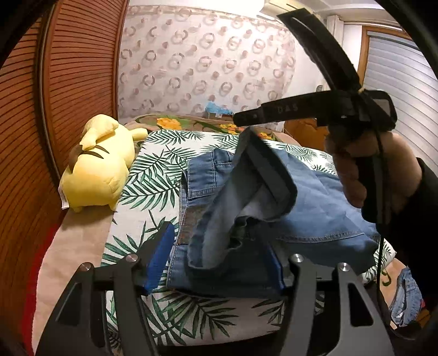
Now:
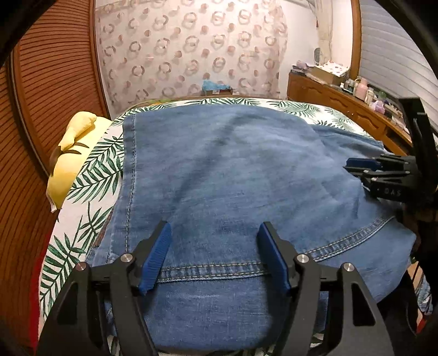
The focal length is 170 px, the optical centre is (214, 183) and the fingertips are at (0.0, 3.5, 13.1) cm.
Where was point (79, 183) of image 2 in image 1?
[132, 191]
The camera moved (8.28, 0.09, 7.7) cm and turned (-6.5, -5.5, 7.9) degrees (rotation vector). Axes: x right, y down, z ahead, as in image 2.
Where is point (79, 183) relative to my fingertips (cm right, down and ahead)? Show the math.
In image 1: (132, 191)
Lens distortion: too large to triangulate
Depth by eye ≈ 18.0 cm
Right of the camera ≈ -18.7 cm
Down from the camera ≈ -0.1 cm
Offset = (right, down, depth) - fingertips = (-18.7, -0.1, 18.0) - (0.0, 3.5, 13.1) = (-18.7, -3.6, 4.9) cm
Would closing now pinch that exact spot? no
